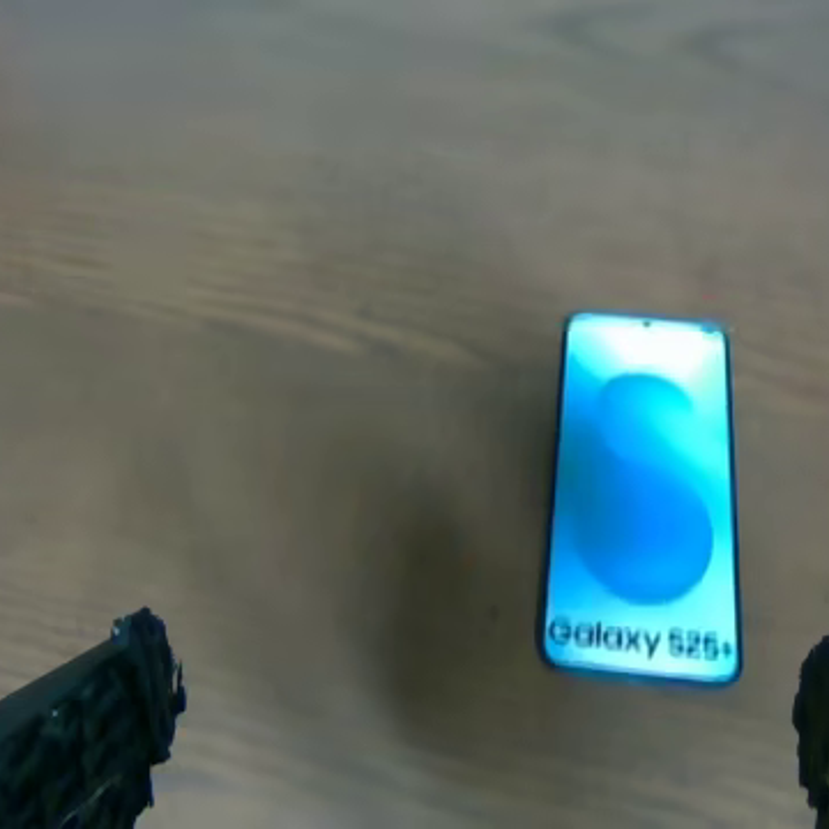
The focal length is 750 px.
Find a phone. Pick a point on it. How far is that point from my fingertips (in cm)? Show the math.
Where the fingertips would meet: at (479, 680), depth ≈ 9.5 cm
Phone: at (643, 609), depth ≈ 28.0 cm
Forward = object depth - fingertip depth = 28.0 - 9.5 = 18.5 cm
Right of the fingertips ≈ 5.9 cm
Down from the fingertips ≈ 3.9 cm
Straight-line distance = sqrt(forward^2 + right^2 + down^2) = sqrt(18.5^2 + 5.9^2 + 3.9^2) = 19.8 cm
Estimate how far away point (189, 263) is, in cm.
36.2
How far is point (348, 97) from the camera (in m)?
0.420
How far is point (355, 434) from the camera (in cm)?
32.1
